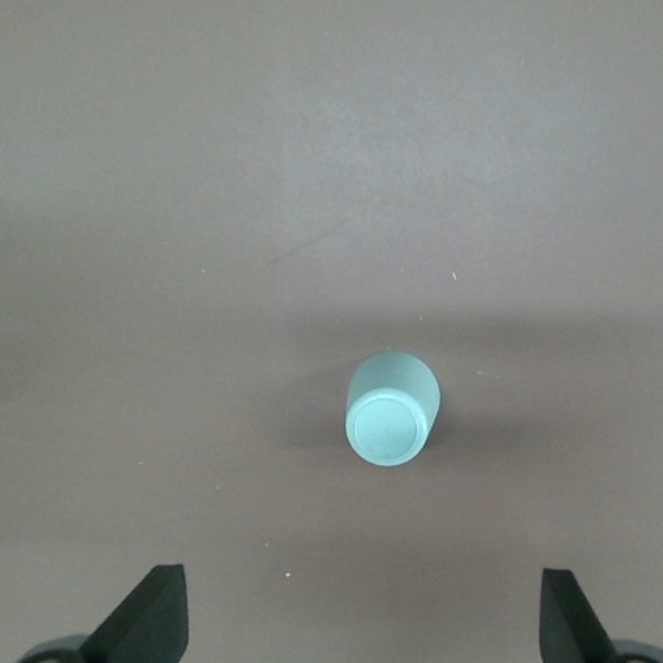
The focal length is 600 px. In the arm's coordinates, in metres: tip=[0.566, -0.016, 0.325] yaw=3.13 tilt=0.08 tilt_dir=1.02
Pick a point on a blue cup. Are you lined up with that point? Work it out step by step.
Blue cup: pixel (394, 394)
Spot straight below the gripper: (408, 374)
Error right in the picture ≈ -0.008 m
Error up in the picture ≈ -0.006 m
Picture right, in the arm's axes = (cos(yaw), sin(yaw)) = (cos(3.13), sin(3.13)) = (-1.000, 0.012)
Picture up, in the arm's axes = (-sin(yaw), cos(yaw)) = (-0.012, -1.000)
Move = error right * picture right + error up * picture up = -0.008 * (-1.000, 0.012) + (-0.006) * (-0.012, -1.000) = (0.008, 0.006) m
Target = tip + move = (0.566, -0.016) + (0.008, 0.006) = (0.574, -0.010) m
Length of the move = sqrt(0.008^2 + 0.006^2) = 0.010 m
Lined up (within 0.02 m)? 0.010 < 0.02, so yes
